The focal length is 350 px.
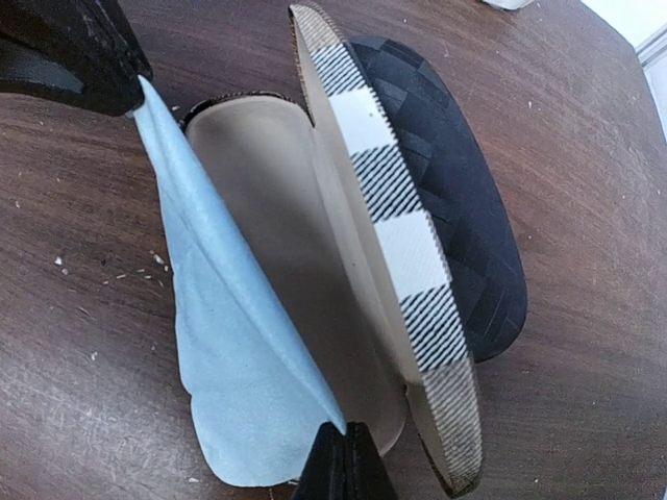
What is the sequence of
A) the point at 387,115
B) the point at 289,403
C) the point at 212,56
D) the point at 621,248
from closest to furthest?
the point at 289,403 < the point at 387,115 < the point at 212,56 < the point at 621,248

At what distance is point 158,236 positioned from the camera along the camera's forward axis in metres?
0.135

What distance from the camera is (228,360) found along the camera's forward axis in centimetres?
11.3

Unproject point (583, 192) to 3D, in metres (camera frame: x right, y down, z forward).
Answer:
(0.174, -0.039, 0.208)

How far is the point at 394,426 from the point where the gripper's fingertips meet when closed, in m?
0.036

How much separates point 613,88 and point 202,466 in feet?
1.528

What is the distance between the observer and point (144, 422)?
0.377 feet

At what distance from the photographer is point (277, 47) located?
0.174 metres

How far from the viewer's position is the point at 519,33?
0.800ft

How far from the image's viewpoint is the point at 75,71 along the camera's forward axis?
6.1cm

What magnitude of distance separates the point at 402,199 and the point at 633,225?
0.270 meters

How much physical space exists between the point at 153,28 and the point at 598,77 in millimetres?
398

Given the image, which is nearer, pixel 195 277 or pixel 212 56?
pixel 195 277

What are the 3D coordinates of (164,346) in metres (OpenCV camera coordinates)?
(-0.069, 0.039, 0.125)

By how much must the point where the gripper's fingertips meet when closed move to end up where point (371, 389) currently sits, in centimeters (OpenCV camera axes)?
(1.1, 0.0, 3.7)

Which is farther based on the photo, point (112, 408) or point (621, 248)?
point (621, 248)

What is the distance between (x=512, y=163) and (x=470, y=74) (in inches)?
2.67

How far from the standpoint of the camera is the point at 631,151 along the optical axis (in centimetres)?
24.8

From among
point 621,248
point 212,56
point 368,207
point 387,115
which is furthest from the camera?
point 621,248

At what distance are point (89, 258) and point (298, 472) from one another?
0.120m

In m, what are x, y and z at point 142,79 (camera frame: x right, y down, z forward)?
(-0.053, -0.045, 0.077)

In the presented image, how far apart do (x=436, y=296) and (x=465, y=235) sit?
64 mm

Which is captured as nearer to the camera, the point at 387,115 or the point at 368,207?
the point at 368,207

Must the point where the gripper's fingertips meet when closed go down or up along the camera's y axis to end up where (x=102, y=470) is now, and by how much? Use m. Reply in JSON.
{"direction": "down", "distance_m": 0.038}

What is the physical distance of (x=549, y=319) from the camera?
173mm

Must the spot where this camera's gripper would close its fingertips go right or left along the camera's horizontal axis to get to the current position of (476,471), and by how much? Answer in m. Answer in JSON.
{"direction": "right", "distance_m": 0.030}

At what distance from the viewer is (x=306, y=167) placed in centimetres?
14.9
